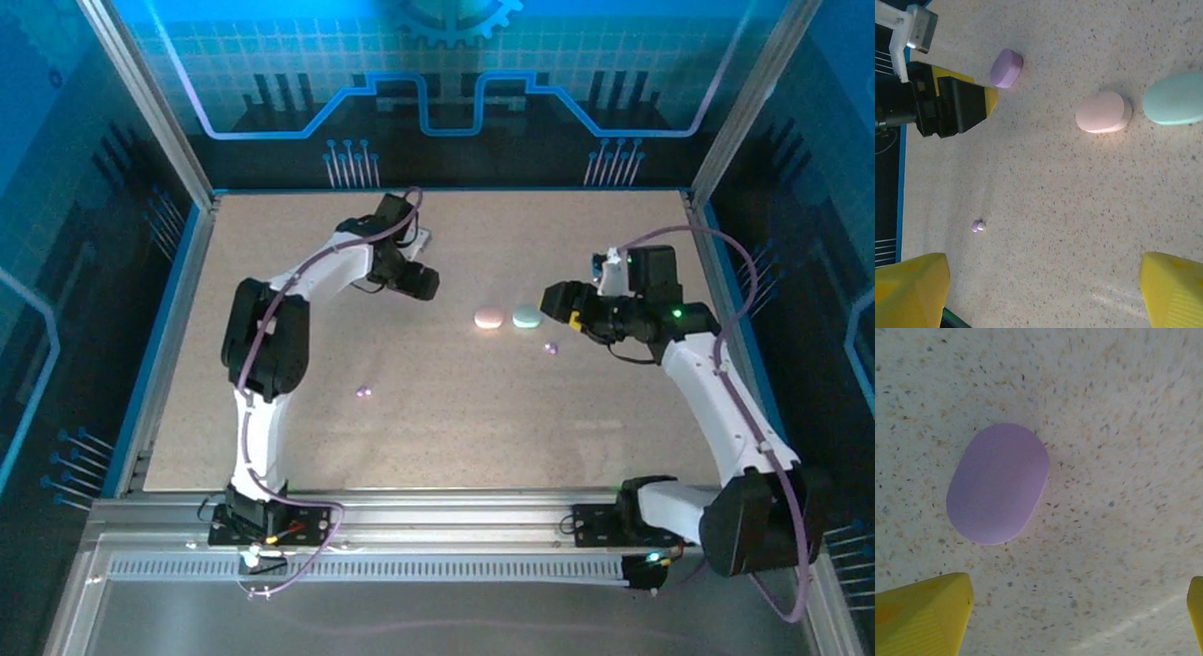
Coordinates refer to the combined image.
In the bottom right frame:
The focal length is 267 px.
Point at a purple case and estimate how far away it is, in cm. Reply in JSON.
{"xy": [997, 483], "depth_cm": 12.3}
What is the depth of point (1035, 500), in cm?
12.6
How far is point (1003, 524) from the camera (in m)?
0.12
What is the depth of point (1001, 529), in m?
0.12
